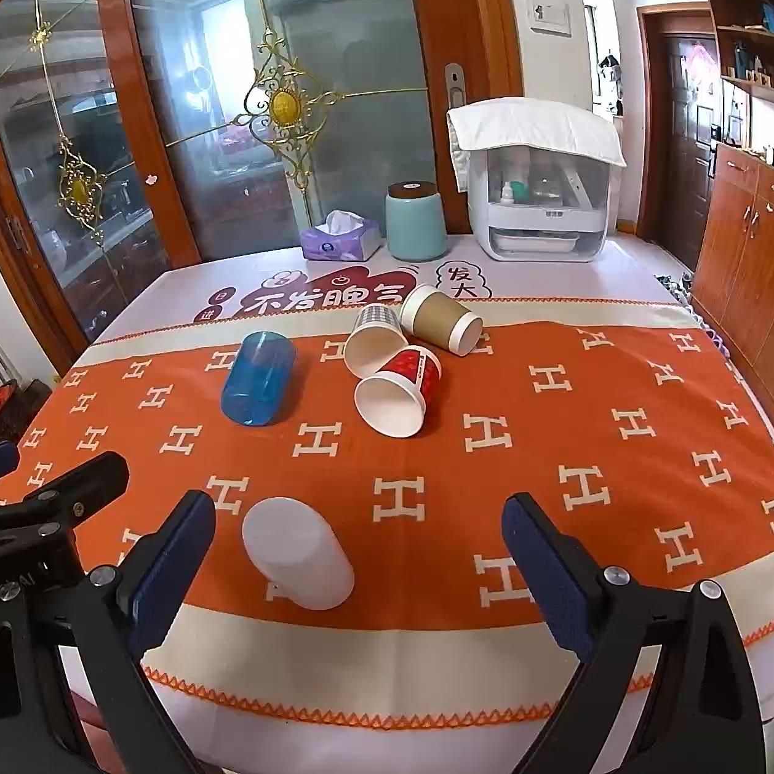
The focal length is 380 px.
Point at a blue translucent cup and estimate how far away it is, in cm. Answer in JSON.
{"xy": [255, 386], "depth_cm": 40.3}
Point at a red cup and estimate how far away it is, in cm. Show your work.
Location: (391, 397)
Edge pixels: (367, 423), (440, 366)
Apparent span = sqrt((440 - 367)**2 + (423 - 366)**2) = 93 px
Real span ~ 9.8 cm
Depth = focal length * real span / apparent span = 380 * 9.8 / 93 = 40.0 cm
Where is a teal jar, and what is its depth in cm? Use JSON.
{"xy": [415, 216], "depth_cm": 61.8}
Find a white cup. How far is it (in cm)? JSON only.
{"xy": [292, 544], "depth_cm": 22.2}
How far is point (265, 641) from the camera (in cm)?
25.4
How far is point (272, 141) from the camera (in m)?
0.68
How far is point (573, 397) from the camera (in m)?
0.39
